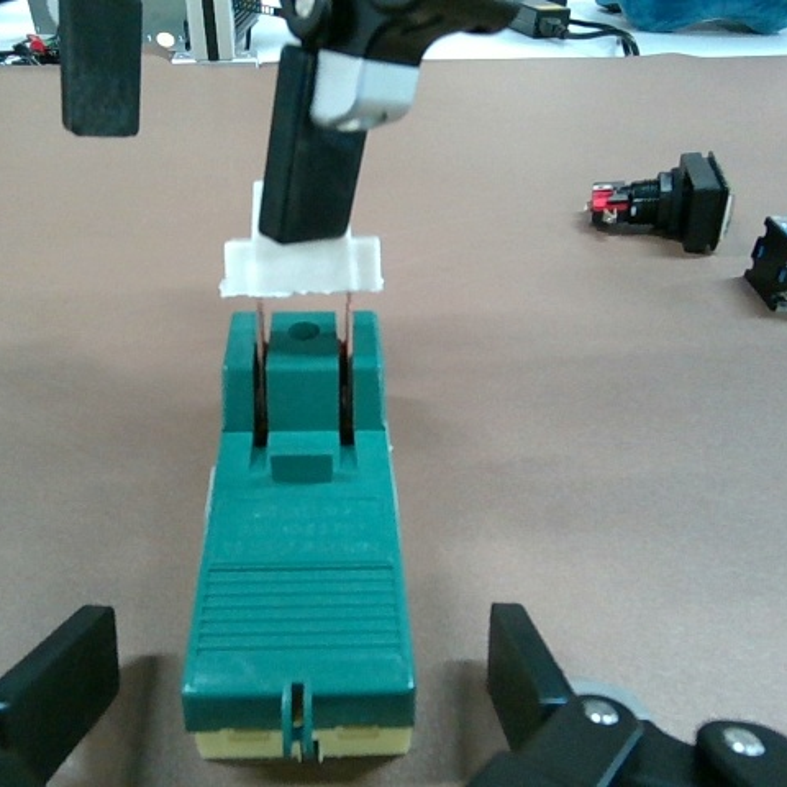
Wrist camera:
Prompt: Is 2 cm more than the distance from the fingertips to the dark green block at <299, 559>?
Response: nope

